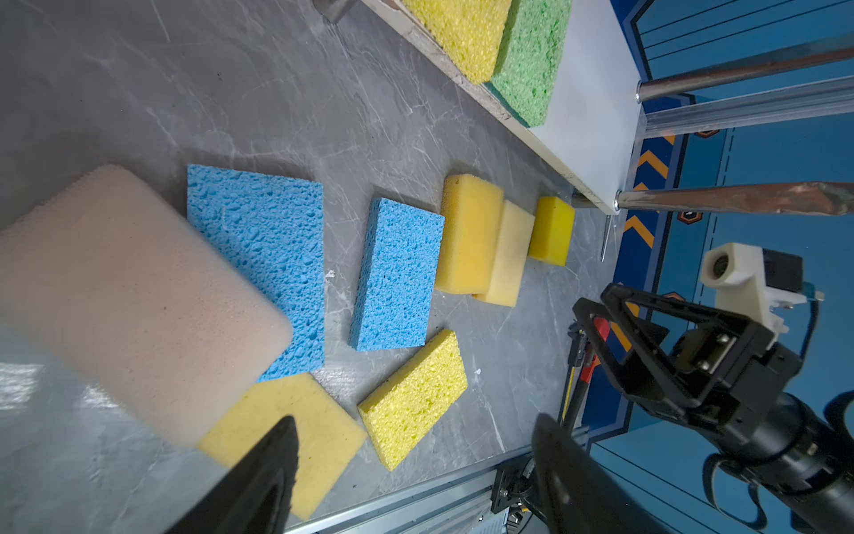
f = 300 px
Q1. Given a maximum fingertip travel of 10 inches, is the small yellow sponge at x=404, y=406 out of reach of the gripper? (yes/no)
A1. No.

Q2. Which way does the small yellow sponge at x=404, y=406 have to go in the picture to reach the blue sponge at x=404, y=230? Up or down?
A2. Up.

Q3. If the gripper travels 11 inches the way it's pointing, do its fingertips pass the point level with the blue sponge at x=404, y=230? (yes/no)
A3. Yes.

